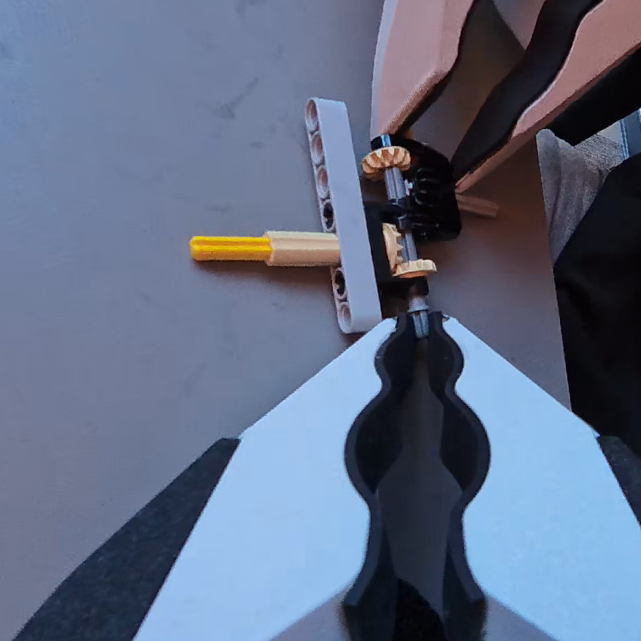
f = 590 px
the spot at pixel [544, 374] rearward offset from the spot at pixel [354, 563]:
10.6 cm.
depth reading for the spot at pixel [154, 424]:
11.7 cm.
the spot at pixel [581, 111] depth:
50.9 cm.
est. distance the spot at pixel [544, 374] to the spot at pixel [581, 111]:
42.0 cm.
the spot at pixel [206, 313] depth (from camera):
12.8 cm.
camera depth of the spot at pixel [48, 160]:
12.1 cm.
